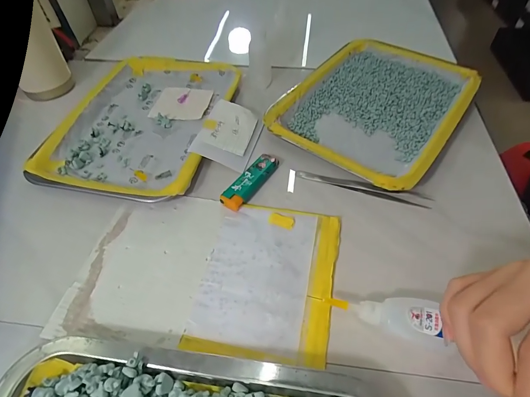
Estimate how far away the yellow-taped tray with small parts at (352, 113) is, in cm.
40.3
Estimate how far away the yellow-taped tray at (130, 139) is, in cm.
39.7
